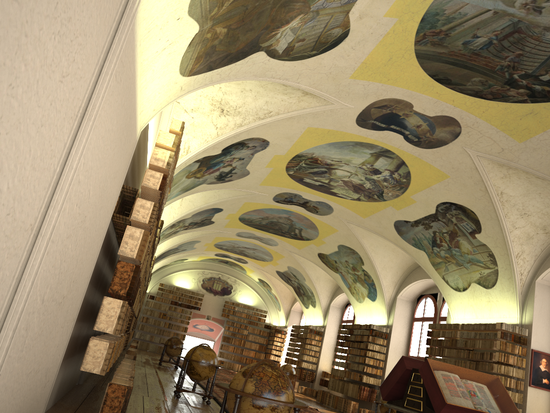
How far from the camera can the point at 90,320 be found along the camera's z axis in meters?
9.16

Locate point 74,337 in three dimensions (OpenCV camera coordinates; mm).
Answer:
(-3185, 1934, 7562)

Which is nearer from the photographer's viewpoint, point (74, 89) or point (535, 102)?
point (74, 89)

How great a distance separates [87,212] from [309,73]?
19.4ft

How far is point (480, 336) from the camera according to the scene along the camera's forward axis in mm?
13946

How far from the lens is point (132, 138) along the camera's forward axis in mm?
6541

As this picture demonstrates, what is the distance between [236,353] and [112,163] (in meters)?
32.6

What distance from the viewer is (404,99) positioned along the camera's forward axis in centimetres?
1053

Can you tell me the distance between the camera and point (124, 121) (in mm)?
5434

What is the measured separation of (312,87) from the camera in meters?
10.0

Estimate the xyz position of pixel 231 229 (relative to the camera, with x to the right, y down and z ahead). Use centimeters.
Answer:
(-227, 70, 2495)

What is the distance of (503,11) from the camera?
25.0 ft

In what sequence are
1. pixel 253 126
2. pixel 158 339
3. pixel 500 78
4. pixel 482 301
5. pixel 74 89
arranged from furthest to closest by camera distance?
1. pixel 158 339
2. pixel 482 301
3. pixel 253 126
4. pixel 500 78
5. pixel 74 89

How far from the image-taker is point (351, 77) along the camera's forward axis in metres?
9.78

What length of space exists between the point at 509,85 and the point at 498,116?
1071 millimetres

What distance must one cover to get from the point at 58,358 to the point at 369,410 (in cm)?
1723

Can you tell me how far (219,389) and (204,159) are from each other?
880 centimetres

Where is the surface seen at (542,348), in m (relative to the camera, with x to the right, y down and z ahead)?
(7.47, 3.68, 13.28)

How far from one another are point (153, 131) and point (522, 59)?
7.35 meters

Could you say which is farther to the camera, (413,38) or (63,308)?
(413,38)

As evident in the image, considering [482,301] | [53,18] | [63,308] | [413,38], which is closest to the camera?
[53,18]

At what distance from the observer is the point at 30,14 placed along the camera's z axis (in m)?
2.31

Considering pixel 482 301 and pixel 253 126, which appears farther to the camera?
pixel 482 301
